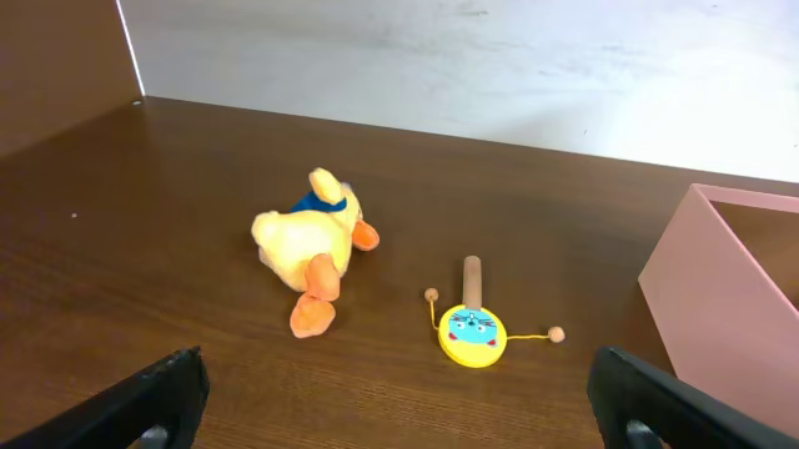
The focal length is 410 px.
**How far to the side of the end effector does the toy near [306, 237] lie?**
left: 0.071 meters

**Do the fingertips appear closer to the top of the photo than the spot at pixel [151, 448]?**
yes

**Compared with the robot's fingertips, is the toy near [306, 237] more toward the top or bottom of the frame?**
top

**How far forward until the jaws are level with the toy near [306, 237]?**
approximately 0.199 meters

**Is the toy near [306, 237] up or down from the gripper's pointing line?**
down

